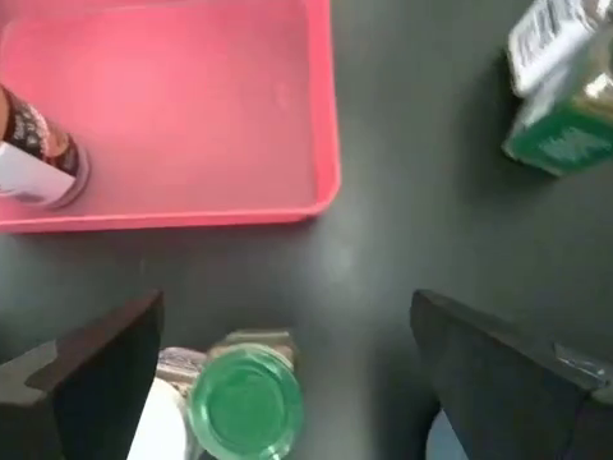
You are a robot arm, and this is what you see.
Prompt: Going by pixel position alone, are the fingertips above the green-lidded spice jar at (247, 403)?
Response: yep

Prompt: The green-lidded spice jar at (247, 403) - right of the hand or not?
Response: nope

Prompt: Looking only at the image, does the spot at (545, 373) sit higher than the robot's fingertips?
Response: nope

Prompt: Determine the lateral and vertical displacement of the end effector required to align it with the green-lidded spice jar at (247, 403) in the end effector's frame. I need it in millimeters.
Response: left by 12 mm, down by 60 mm

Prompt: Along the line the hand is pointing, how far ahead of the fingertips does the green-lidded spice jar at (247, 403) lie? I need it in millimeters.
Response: 30 mm

